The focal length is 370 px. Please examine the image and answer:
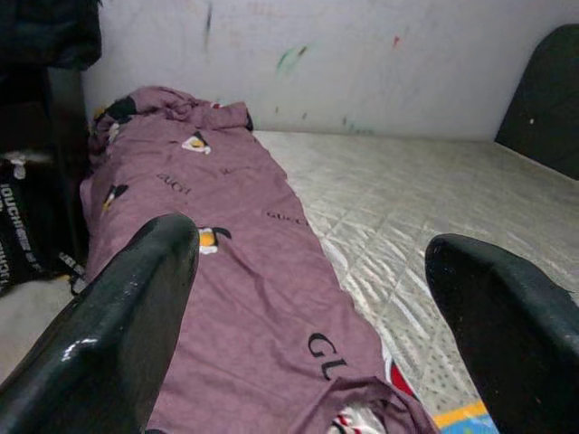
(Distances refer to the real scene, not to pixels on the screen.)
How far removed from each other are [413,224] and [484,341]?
2.818 feet

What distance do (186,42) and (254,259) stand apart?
0.837 meters

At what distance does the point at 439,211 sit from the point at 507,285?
98.8 centimetres

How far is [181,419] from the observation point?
361 millimetres

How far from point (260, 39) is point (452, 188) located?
0.796 metres

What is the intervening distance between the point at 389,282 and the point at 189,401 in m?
0.420

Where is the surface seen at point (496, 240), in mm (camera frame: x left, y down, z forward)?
(-505, 55, 897)

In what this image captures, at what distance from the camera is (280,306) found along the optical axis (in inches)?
21.08

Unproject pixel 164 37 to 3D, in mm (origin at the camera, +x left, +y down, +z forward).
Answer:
(388, -548, 1098)

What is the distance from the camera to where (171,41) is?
3.643 feet

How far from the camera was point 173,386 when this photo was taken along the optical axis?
0.393m

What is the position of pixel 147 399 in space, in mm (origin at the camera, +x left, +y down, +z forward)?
(29, 37, 73)

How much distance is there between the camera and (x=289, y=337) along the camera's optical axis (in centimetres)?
48.6

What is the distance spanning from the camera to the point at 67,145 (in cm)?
90.9

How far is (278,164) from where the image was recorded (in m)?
1.021

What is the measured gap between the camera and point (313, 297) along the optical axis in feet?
1.852

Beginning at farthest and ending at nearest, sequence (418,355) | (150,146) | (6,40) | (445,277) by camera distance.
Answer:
(150,146)
(6,40)
(418,355)
(445,277)

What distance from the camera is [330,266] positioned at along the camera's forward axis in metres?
0.661

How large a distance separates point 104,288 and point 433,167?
4.473ft

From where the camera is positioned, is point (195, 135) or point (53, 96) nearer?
point (53, 96)

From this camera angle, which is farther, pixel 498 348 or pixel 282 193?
pixel 282 193

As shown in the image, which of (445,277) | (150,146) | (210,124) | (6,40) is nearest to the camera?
(445,277)

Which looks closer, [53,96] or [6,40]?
[6,40]
